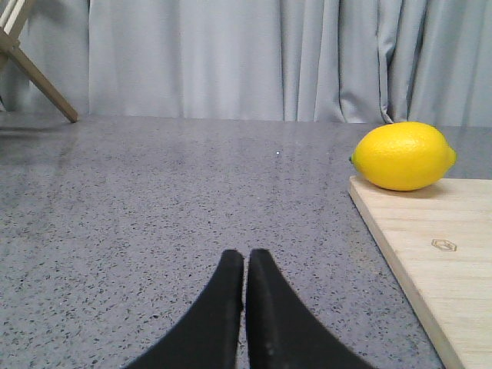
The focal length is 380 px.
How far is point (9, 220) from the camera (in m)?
0.343
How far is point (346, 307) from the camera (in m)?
0.245
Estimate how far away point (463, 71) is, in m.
0.707
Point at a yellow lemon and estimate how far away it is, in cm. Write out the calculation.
Pixel: (403, 155)
Endpoints: (381, 126), (424, 186)
Apparent size = sqrt((424 - 381)^2 + (186 - 126)^2) = 74 px
Actual size: about 6.8 cm
Distance = focal length * actual size / apparent size = 380 * 6.8 / 74 = 34.9 cm
